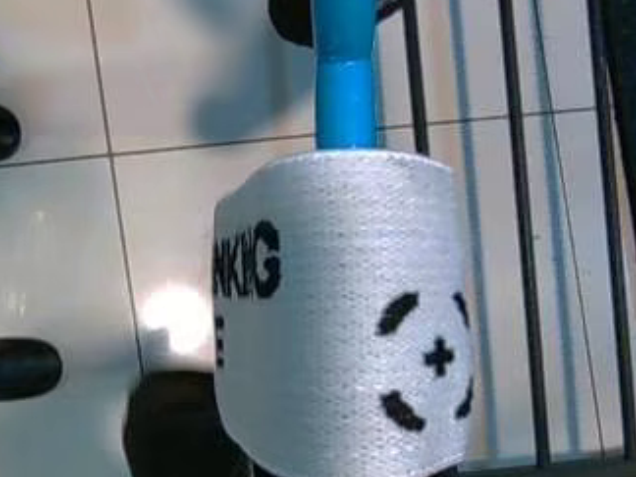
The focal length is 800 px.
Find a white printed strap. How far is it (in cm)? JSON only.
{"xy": [346, 381], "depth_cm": 7.3}
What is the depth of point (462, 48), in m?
0.79
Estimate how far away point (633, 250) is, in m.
0.92
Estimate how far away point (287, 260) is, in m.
0.08
